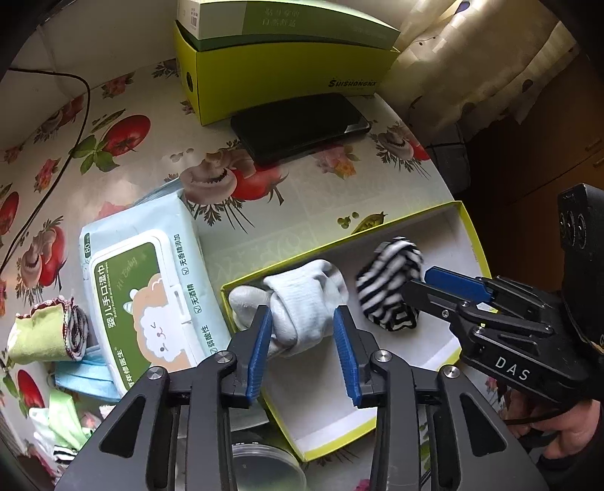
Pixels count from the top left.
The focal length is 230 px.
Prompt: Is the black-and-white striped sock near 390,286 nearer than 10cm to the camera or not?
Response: no

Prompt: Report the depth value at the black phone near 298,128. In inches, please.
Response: 9.0in

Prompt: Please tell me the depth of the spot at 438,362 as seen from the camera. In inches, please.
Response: 7.7in

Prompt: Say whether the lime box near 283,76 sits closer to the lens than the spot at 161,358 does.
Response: no

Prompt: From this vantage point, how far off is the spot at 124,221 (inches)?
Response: 4.6in

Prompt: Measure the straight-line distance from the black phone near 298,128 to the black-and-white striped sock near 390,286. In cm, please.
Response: 18.9cm

